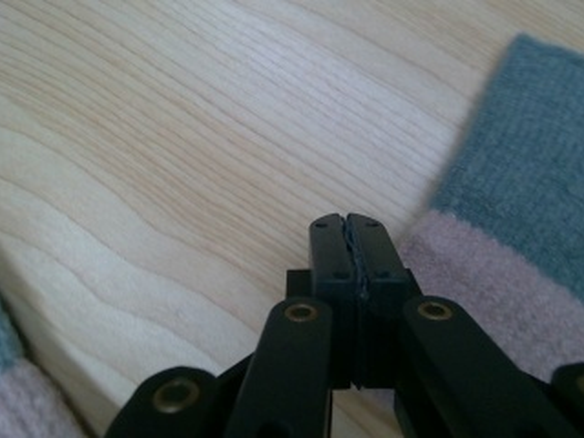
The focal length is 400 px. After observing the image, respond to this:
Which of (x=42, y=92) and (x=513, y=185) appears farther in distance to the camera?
(x=42, y=92)

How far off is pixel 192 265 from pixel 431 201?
7.7 centimetres

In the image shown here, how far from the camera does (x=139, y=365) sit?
121mm

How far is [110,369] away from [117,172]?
0.06 metres

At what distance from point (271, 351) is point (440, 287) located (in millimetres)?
72

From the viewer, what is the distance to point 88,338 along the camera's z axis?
0.12m

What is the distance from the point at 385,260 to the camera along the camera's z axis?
8.2cm

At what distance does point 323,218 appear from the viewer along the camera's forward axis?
0.398 ft

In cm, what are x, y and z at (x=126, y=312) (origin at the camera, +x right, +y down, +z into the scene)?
(-5.1, 2.9, 12.4)

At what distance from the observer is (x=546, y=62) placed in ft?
0.40

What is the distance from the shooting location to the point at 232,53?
0.14 m

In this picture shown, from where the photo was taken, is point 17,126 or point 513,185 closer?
point 513,185

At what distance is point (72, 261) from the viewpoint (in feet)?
0.42

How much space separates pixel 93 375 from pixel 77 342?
11 mm

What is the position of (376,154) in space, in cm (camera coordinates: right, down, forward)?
(2.7, -2.1, 12.4)

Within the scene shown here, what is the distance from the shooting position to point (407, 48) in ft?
0.42

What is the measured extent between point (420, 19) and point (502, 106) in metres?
0.04

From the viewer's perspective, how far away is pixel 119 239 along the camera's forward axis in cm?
12.8

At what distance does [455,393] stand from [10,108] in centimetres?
16.0

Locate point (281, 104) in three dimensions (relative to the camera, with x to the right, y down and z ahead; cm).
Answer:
(-0.3, -3.7, 13.0)
